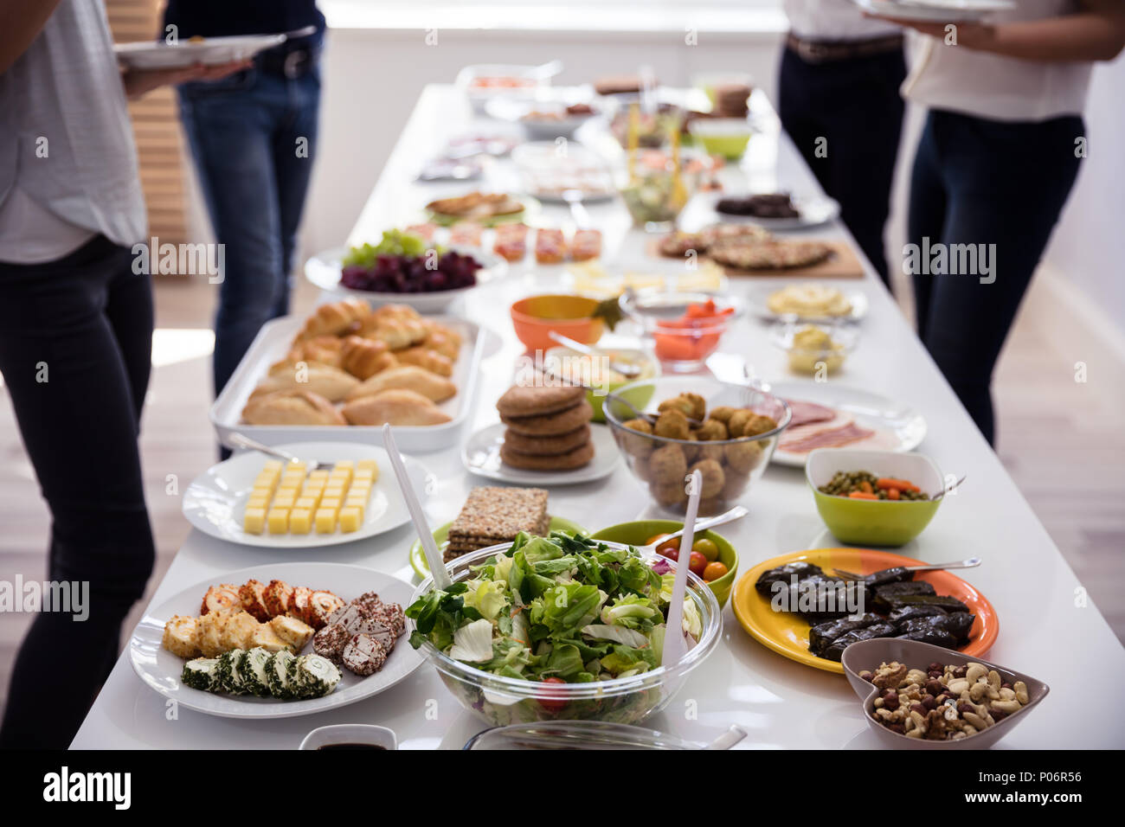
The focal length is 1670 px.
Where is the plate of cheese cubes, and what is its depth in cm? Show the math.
Position in the image: (303, 496)
Opposite edges: (183, 505), (431, 485)
Span in the image = sqrt((431 - 183)^2 + (505 - 485)^2) = 249 px
True span: about 26.9 cm
Distance = focal length * true span / span in the image = 1670 * 26.9 / 249 = 180.4 cm
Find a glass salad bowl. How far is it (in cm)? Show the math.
Position in the image: (568, 695)
Opposite edges: (438, 673), (715, 648)
Span in the image = sqrt((715 - 438)^2 + (673 - 648)^2) = 278 px
True span: about 23.9 cm
Distance = focal length * true span / span in the image = 1670 * 23.9 / 278 = 143.6 cm
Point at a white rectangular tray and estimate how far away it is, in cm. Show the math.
Position in the image: (369, 436)
Opposite edges: (218, 395), (475, 393)
Span in the image = sqrt((475 - 218)^2 + (395 - 393)^2) = 257 px
True span: about 32.2 cm
Distance = focal length * true span / span in the image = 1670 * 32.2 / 257 = 209.2 cm
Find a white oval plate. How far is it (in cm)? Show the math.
Position in the image: (253, 707)
Opposite edges: (130, 662), (408, 603)
Span in the image = sqrt((408 - 130)^2 + (662 - 603)^2) = 284 px
True span: about 26.2 cm
Distance = focal length * true span / span in the image = 1670 * 26.2 / 284 = 154.1 cm
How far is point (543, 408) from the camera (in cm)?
189.7
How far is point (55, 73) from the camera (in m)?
1.96
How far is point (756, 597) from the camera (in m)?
1.65
